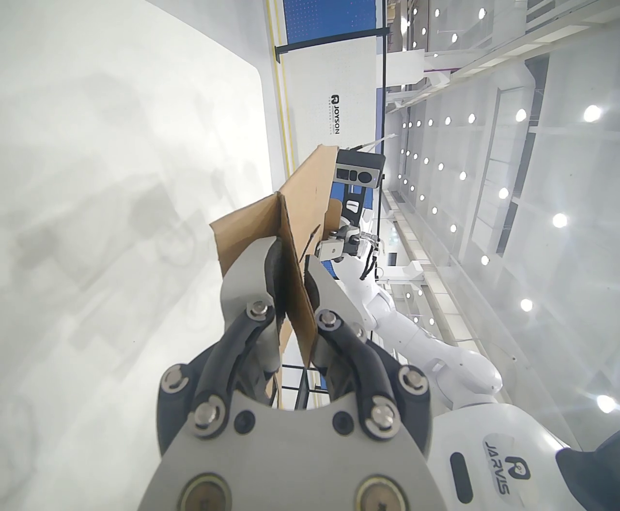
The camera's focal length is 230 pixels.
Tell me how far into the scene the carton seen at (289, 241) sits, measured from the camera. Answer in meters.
~0.121 m
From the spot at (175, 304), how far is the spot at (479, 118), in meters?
~6.284 m
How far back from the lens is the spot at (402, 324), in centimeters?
~56.4 cm
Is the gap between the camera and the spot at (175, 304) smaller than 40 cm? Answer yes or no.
yes
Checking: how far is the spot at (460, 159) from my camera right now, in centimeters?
~499.0 cm
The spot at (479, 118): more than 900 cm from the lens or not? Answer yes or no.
no
